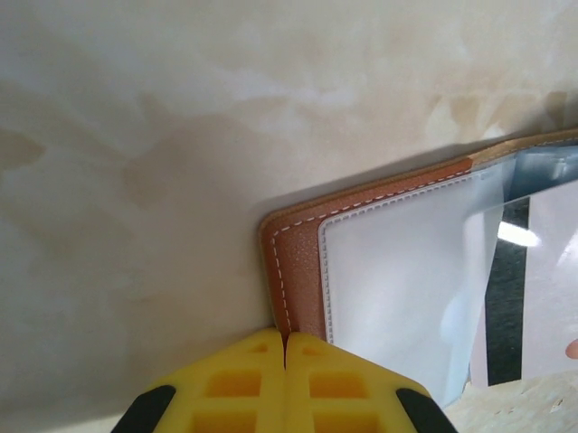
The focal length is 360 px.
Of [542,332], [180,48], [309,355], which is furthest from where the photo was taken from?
[542,332]

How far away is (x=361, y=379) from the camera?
6.8 centimetres

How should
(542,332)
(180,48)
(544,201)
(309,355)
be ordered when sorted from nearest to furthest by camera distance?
(180,48), (309,355), (544,201), (542,332)

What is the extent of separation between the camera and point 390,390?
6.3 cm

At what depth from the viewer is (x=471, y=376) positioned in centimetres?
13.2

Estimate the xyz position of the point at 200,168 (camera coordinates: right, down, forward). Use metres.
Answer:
(-0.016, -0.009, 0.066)

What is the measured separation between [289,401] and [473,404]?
0.155m

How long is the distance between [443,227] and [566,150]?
0.041 metres

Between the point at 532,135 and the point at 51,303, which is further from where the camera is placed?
the point at 532,135

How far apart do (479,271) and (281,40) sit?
3.42 inches

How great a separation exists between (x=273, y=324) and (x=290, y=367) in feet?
0.066

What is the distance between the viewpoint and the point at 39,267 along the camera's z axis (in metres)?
0.061

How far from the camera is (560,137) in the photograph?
10.5 centimetres

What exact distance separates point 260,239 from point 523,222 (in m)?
0.077

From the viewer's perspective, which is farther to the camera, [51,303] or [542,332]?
[542,332]

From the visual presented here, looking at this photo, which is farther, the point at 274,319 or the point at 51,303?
the point at 274,319

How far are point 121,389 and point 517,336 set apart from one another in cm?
12.6

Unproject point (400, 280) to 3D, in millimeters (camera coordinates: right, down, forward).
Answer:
(30, 17, 95)

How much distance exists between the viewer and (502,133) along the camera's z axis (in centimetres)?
9.8

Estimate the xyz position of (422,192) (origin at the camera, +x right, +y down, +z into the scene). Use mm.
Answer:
(33, -6, 88)

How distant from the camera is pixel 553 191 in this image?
0.320 feet

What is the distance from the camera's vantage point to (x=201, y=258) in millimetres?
74

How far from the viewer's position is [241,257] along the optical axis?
0.256 ft
